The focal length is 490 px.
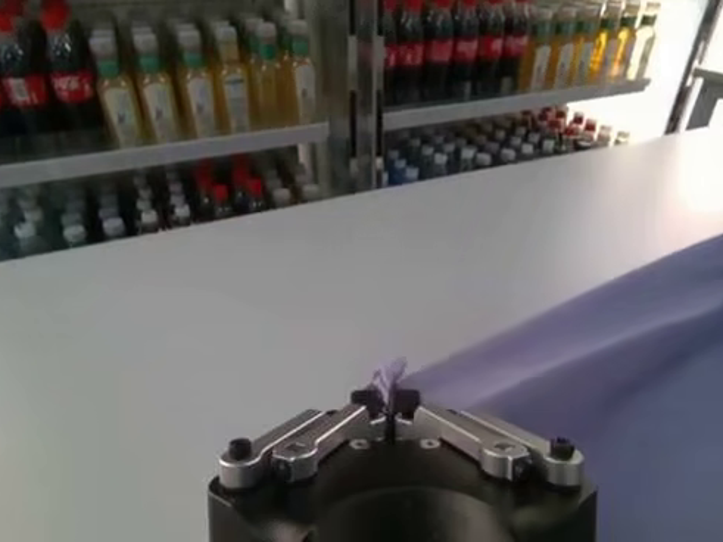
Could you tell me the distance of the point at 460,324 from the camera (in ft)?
1.275

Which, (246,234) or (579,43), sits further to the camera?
(579,43)

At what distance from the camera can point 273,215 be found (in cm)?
53.4

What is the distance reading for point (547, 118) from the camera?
1.435 m

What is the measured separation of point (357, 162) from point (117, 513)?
846 millimetres

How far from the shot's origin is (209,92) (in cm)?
92.5

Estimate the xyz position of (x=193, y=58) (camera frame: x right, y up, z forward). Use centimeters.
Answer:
(-31.1, 39.2, 89.1)

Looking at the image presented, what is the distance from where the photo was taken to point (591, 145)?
1362mm

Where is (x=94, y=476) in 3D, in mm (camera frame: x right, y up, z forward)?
(-153, -118, 273)

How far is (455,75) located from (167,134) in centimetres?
65.8

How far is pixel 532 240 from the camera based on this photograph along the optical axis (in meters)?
0.500

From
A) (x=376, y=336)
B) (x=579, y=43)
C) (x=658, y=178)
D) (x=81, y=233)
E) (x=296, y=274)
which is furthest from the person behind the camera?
(x=579, y=43)

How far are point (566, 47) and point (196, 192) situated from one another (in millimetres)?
960

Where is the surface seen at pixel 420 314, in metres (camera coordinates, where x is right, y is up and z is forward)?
(0.048, -0.036, 0.399)

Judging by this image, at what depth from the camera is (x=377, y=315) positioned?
0.396m

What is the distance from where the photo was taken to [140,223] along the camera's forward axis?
3.287 ft

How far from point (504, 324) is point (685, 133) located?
631 mm

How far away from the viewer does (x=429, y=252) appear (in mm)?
478

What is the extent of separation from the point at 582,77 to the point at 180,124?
101.6 centimetres

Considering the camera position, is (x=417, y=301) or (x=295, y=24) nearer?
(x=417, y=301)

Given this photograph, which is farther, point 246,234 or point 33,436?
point 246,234

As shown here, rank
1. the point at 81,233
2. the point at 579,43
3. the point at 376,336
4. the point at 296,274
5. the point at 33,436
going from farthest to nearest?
the point at 579,43, the point at 81,233, the point at 296,274, the point at 376,336, the point at 33,436

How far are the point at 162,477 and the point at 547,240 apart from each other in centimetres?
40.9
